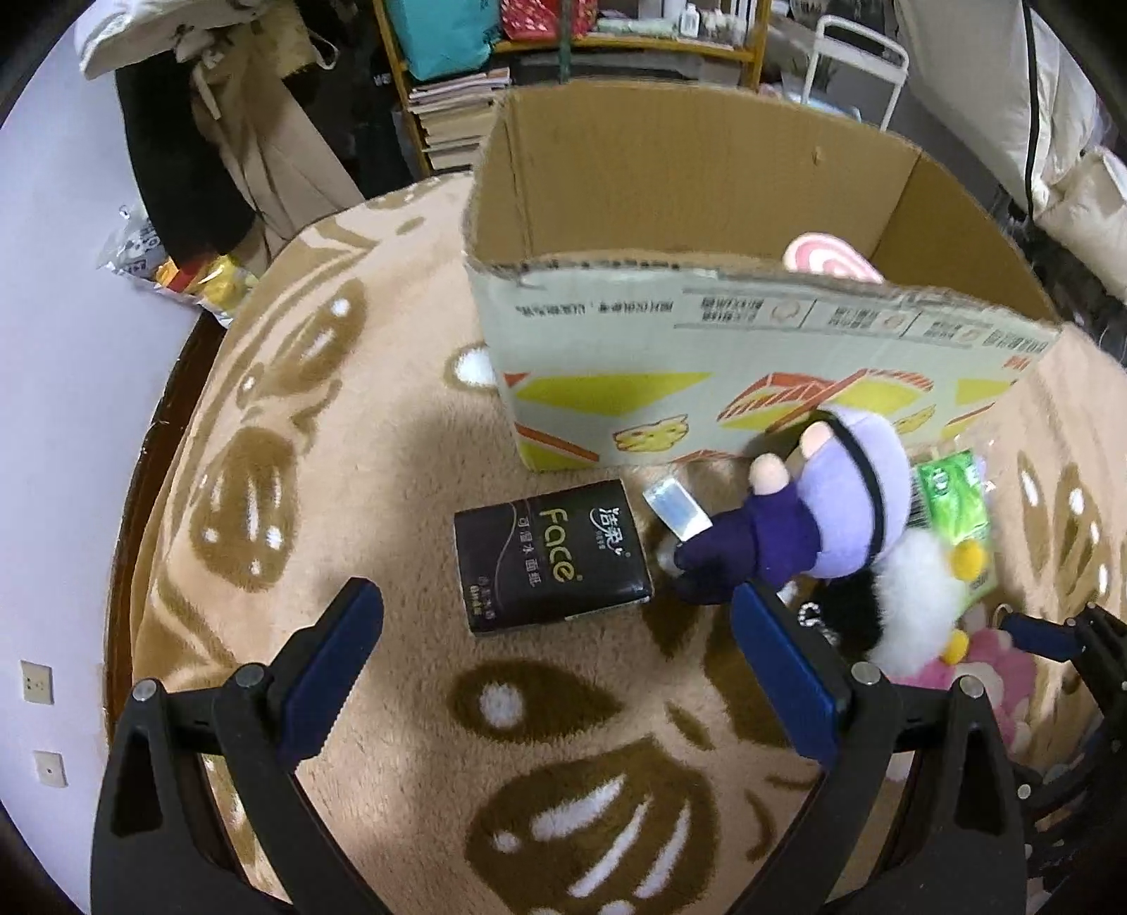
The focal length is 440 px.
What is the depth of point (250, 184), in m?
0.55
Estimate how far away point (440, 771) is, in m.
0.14
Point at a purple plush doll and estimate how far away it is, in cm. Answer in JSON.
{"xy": [831, 513], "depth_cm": 12.1}
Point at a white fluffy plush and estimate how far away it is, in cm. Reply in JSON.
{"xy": [908, 605], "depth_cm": 11.3}
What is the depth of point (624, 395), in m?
0.13
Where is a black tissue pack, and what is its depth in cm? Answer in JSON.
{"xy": [549, 555], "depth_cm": 14.5}
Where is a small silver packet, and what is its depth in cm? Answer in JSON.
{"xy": [676, 507], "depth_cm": 13.3}
